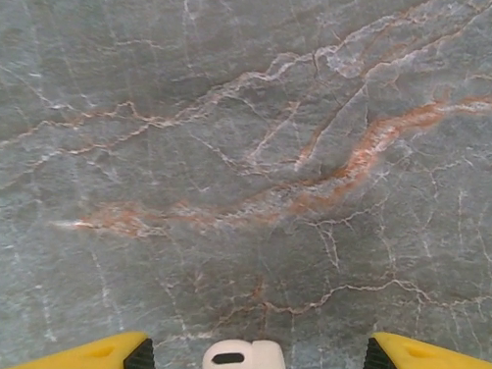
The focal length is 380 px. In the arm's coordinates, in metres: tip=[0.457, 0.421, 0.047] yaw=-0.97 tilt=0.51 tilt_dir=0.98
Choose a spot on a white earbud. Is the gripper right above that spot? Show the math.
White earbud: pixel (237, 366)
Going straight down, the gripper lands at: (272, 326)
Offset right in the image ~ -0.008 m
Offset up in the image ~ -0.008 m
Image right, in the arm's axes = (cos(yaw), sin(yaw)) = (cos(-0.97), sin(-0.97)) = (0.565, -0.825)
Image up, in the arm's axes = (-sin(yaw), cos(yaw)) = (0.825, 0.565)
Move = offset right * image right + offset up * image up = -0.008 * (0.565, -0.825) + (-0.008) * (0.825, 0.565) = (-0.011, 0.002) m
Target = tip + move = (0.457, 0.421) + (-0.011, 0.002) = (0.446, 0.423) m
Length of the move = sqrt((-0.011)**2 + 0.002**2) = 0.011 m
Lined up (within 0.02 m)? 0.011 < 0.02, so yes
